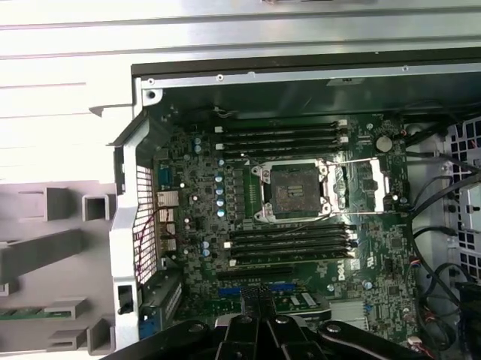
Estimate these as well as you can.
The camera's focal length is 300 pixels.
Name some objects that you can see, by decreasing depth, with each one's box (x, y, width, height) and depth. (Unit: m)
1. black cable: [413, 226, 44, 13]; 0.374 m
2. black cable: [394, 99, 48, 17]; 0.363 m
3. green motherboard: [154, 114, 262, 230]; 0.361 m
4. black cable: [406, 218, 54, 88]; 0.360 m
5. black cable: [406, 152, 75, 21]; 0.358 m
6. black cable: [413, 288, 28, 71]; 0.357 m
7. black cable: [428, 316, 29, 35]; 0.356 m
8. black cable: [421, 262, 53, 35]; 0.355 m
9. black cable: [410, 173, 71, 47]; 0.299 m

